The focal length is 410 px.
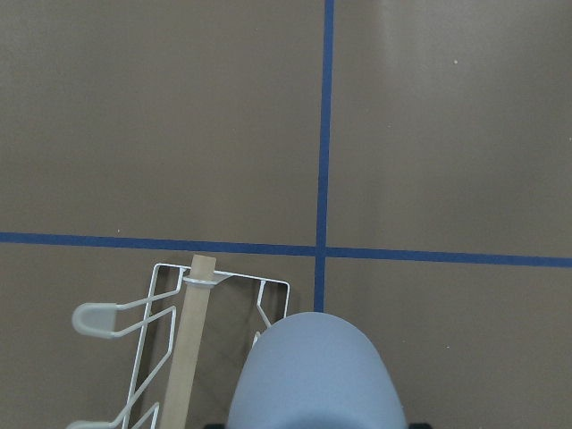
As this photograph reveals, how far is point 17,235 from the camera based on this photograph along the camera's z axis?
1.337 feet

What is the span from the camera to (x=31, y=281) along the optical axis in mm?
403

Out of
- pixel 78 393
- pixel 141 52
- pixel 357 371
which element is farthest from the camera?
pixel 141 52

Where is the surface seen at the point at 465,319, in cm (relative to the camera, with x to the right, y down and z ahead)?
(18.0, 10.4, 41.7)

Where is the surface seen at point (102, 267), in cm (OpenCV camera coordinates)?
(-18.0, 5.1, 40.7)

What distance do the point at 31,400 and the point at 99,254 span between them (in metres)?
0.15

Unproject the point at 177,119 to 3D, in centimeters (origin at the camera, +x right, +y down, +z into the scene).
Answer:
(-11.2, -10.0, 42.8)

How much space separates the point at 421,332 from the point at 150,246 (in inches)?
11.13

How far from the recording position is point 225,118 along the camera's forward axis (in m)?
0.43

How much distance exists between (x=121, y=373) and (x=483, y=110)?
456 mm

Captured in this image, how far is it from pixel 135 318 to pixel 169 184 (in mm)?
136

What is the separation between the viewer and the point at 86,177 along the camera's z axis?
0.42 m

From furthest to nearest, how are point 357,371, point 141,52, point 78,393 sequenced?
point 141,52 > point 78,393 > point 357,371

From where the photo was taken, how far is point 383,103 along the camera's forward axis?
17.31 inches

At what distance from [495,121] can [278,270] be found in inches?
11.05

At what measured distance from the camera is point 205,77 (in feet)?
1.42

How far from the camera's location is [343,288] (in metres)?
0.42

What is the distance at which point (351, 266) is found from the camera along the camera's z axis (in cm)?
41.8

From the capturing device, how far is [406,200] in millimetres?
429

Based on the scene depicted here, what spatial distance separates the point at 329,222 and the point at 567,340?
0.888 feet

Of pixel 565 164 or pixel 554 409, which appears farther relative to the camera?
pixel 565 164

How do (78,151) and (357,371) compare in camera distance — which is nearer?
(357,371)

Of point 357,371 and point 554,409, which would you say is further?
point 554,409
